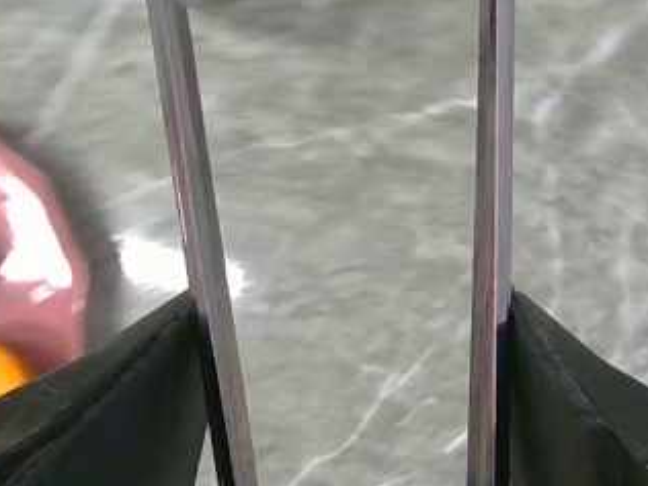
> point (54, 267) further than 0.6 meters from cam
no
> Please tell me the depth of point (13, 17) as seen from the camera. Report lengths in metres. Number only.
0.426
> So how far is point (97, 115) from point (363, 446) (metres)? Number only.
0.224
> Depth estimate for point (579, 140), please. Report lengths in metres. Number only.
0.386
